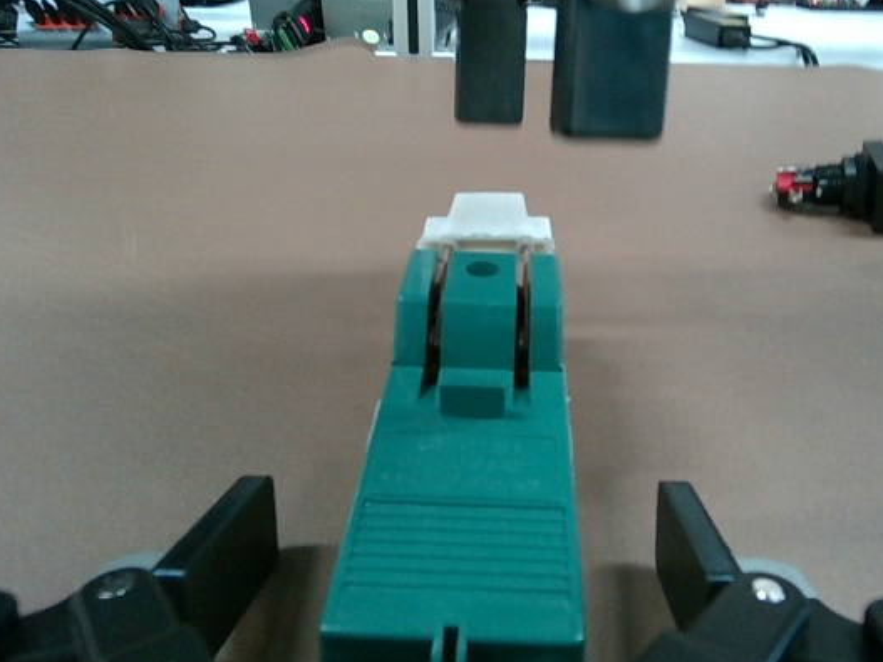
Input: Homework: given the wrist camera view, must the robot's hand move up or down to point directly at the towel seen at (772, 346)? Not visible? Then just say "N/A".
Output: N/A
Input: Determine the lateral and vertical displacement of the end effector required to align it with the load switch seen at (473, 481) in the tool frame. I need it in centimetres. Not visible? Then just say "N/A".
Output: right 0.4 / up 2.4
